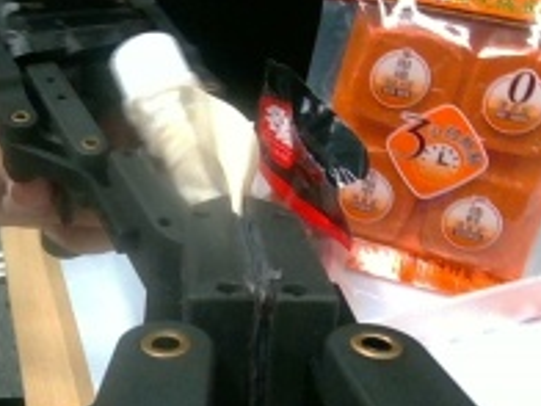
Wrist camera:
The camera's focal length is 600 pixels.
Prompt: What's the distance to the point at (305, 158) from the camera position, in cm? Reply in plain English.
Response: 32.9 centimetres.

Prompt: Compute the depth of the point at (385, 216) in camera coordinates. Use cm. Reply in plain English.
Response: Close to 42.4 centimetres.

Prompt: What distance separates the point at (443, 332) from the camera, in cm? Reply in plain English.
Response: Somewhere near 38.0 centimetres.

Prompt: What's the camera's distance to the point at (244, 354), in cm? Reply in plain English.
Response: The depth is 8.3 centimetres.

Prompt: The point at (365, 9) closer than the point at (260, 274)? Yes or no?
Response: no

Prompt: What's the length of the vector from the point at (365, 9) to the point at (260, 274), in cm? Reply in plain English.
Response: My estimate is 34.0 centimetres.

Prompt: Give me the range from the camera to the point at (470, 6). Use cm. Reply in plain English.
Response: About 38.3 centimetres.

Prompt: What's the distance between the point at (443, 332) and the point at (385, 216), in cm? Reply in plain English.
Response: The distance is about 8.6 centimetres.

